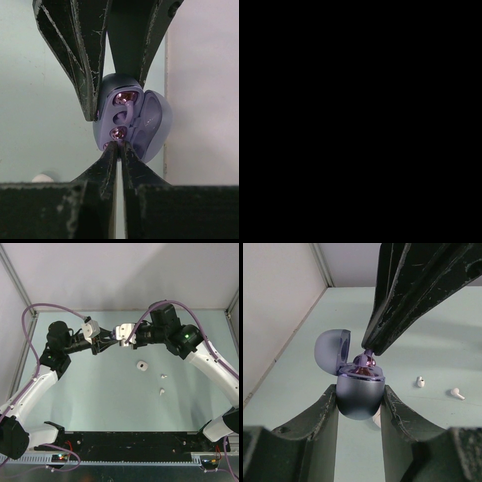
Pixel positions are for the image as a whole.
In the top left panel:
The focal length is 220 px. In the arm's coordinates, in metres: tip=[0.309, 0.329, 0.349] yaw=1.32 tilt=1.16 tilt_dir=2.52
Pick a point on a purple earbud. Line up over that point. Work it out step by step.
Purple earbud: at (118, 133)
Where the gripper would land: (119, 144)
Gap right in the image ≈ -0.006 m
Gap up in the image ≈ 0.007 m
Image right, in the arm's axes = (cos(yaw), sin(yaw)) = (cos(1.32), sin(1.32)) = (0.248, 0.969)
Image up, in the arm's axes = (-sin(yaw), cos(yaw)) = (-0.969, 0.248)
Move = gap right × image right + gap up × image up = -0.006 × (0.248, 0.969) + 0.007 × (-0.969, 0.248) = (-0.008, -0.004) m
New position = tip + move = (0.309, 0.329) + (-0.008, -0.004) = (0.301, 0.325) m
Distance to move = √((-0.008)² + (-0.004)²) = 0.009 m
Lined up before moving (within 0.02 m)? 0.009 < 0.02, so yes
